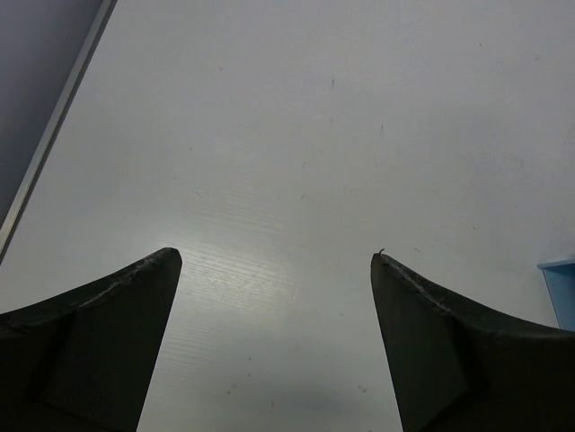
Depth of the spot at pixel (30, 119) from the viewer?
Options: 25.9 cm | 40.9 cm
40.9 cm

From where the camera stands, is the spot at pixel (276, 288) or the spot at pixel (55, 58) closer?
Options: the spot at pixel (55, 58) | the spot at pixel (276, 288)
the spot at pixel (276, 288)

does the spot at pixel (133, 208) sit closer to the lens than the spot at pixel (154, 306) does
Options: Yes | No
No

Are the camera and the spot at pixel (106, 175) separated by more than 18 cm?
Options: Yes | No
Yes

Camera distance of the spot at pixel (309, 110)?
Options: 43.2 cm | 70.3 cm
43.2 cm

Say how far the spot at pixel (30, 119) is from the spot at pixel (309, 110).
Options: 11.9 cm | 19.9 cm | 33.0 cm
33.0 cm

How much is the distance from the spot at pixel (276, 288) to the spot at pixel (106, 175)?
Options: 11.4 cm | 22.5 cm | 87.4 cm | 44.4 cm
22.5 cm

Compute the norm of the vector from the spot at pixel (133, 208) to the spot at pixel (154, 306).
Options: 60.8 cm | 28.8 cm | 6.4 cm | 13.6 cm
28.8 cm

